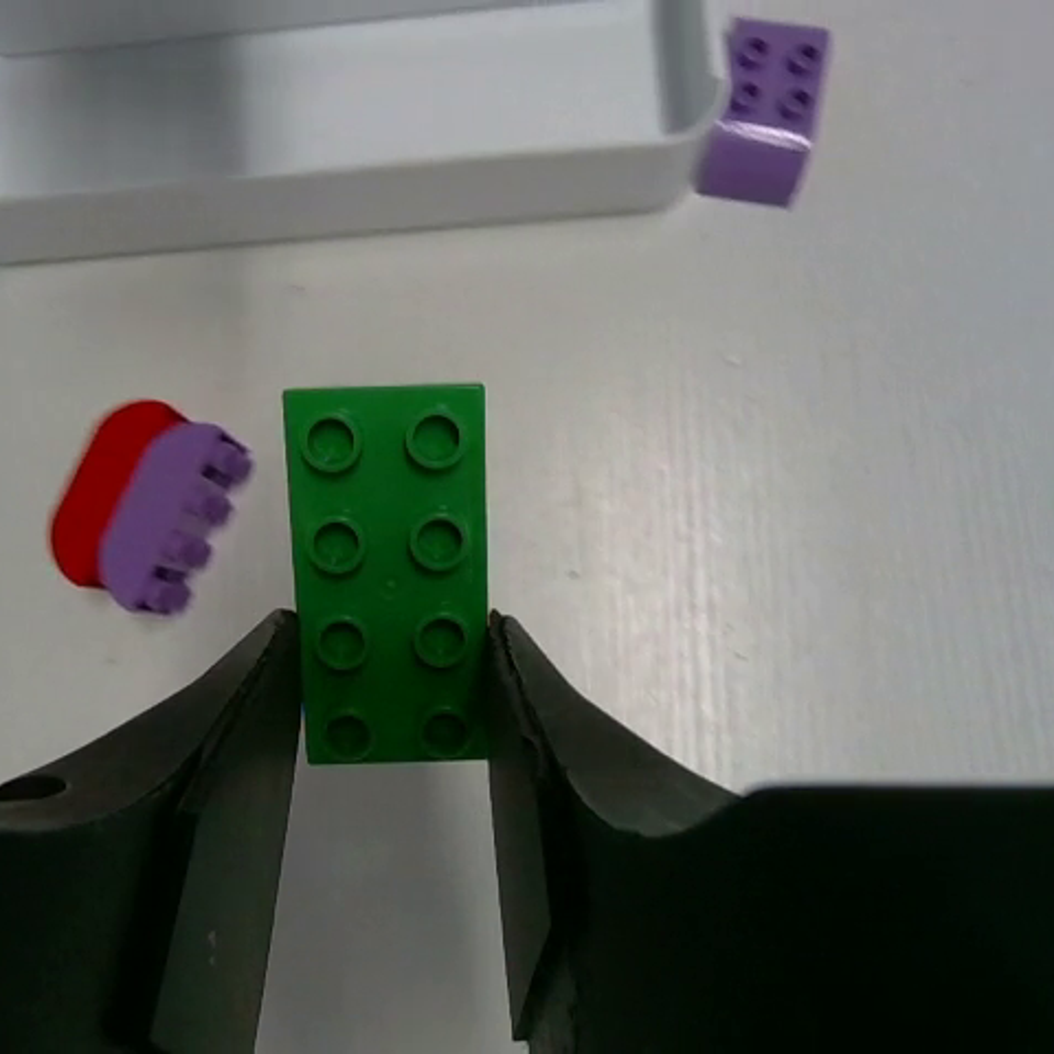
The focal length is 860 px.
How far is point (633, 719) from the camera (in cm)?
27.4
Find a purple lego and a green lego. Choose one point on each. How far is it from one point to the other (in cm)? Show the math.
Purple lego: at (172, 506), depth ≈ 26.6 cm
Green lego: at (385, 462), depth ≈ 13.5 cm
Offset across the image ≈ 7.3 cm
Depth offset = 26.6 - 13.5 = 13.1 cm
Total distance = √(offset across the image² + depth offset²) = √(7.3² + 13.1²) = 15.0 cm
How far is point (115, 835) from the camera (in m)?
0.061
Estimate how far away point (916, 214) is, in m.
0.287
